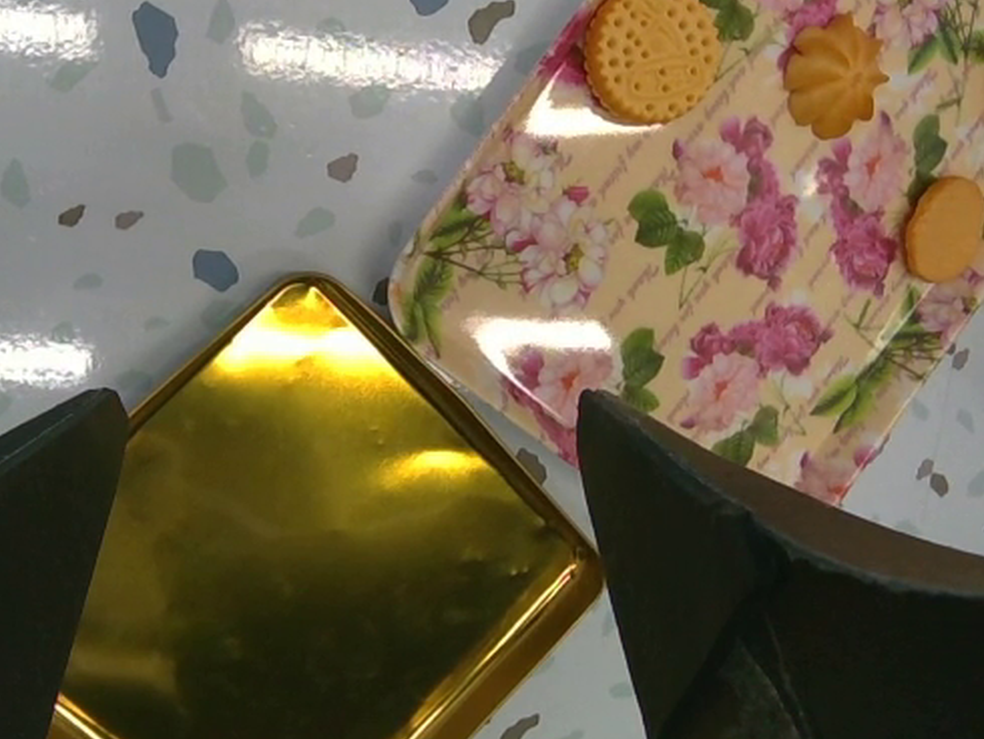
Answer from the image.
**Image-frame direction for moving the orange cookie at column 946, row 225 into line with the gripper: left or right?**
Left

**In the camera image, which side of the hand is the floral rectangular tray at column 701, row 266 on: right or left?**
Right

